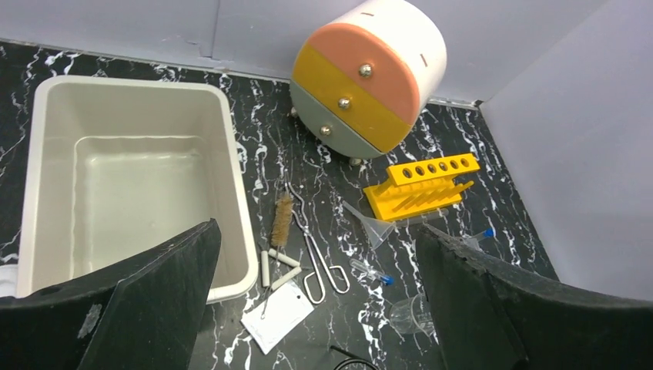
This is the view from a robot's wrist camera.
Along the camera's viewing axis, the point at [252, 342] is 46.7 cm out.
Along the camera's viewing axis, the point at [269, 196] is 58.3 cm out.
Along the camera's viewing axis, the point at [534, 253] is 76.9 cm out.
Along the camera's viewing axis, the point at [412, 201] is 63.9 cm out.
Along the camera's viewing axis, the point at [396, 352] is 53.8 cm out.
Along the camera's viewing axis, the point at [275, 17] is 62.2 cm out.
